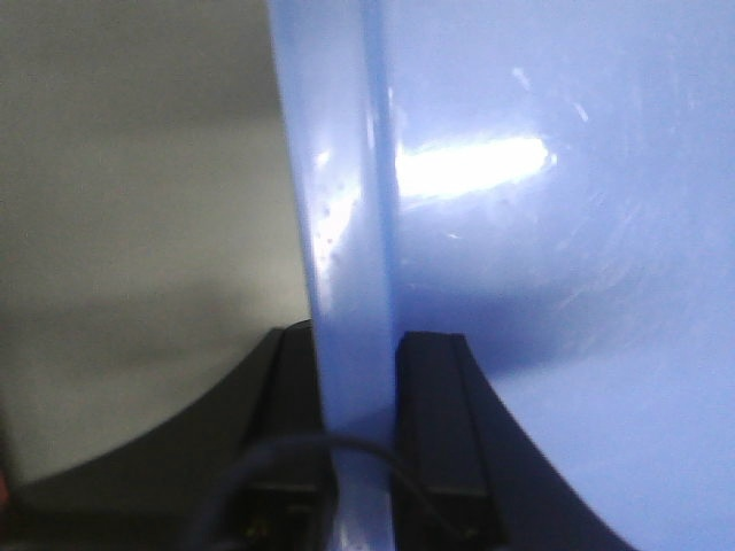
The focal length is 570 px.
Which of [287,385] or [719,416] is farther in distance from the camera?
[719,416]

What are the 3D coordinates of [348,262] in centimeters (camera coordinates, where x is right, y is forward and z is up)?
(-0.1, 8.2, -0.2)

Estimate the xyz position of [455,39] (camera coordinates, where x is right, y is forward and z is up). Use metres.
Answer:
(0.020, 0.114, 0.042)

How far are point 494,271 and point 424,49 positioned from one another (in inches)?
1.89

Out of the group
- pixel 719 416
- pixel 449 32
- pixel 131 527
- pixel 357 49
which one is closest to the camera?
pixel 131 527

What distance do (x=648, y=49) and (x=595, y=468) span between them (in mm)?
97

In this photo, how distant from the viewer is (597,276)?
0.125 meters

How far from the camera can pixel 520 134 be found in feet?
0.381

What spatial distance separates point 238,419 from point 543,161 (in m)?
0.080

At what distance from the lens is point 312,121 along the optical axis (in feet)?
0.256

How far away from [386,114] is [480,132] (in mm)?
20

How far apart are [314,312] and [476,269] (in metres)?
0.049

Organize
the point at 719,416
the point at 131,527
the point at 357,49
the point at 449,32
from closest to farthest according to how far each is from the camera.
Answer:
1. the point at 131,527
2. the point at 357,49
3. the point at 449,32
4. the point at 719,416

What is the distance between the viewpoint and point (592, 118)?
11.8cm

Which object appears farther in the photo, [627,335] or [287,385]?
[627,335]

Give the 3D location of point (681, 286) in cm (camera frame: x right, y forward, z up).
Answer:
(7.4, 13.0, -0.8)

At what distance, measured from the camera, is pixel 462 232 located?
0.390 ft

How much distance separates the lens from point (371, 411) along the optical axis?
88mm

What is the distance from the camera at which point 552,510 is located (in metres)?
0.063

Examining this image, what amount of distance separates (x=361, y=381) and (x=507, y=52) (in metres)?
0.073

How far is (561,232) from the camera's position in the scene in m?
0.121

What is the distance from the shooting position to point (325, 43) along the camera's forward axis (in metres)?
0.075

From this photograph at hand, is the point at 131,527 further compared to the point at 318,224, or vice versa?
the point at 318,224
